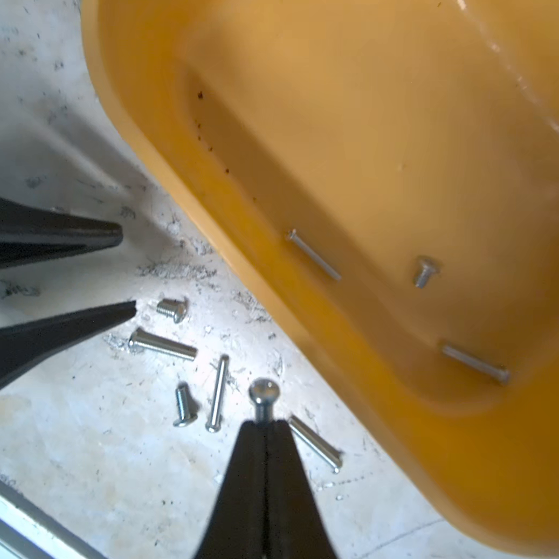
What is the separation between the fingertips and the small screw at (x=170, y=307)? No need to be exact.
=> 9 cm
From where this photo was taken, how far away is the longer screw at (x=140, y=339)? No need to be exact.
=> 18 cm
Which side would I find the longer screw at (x=140, y=339) on relative to my fingers, left or right?
=> left
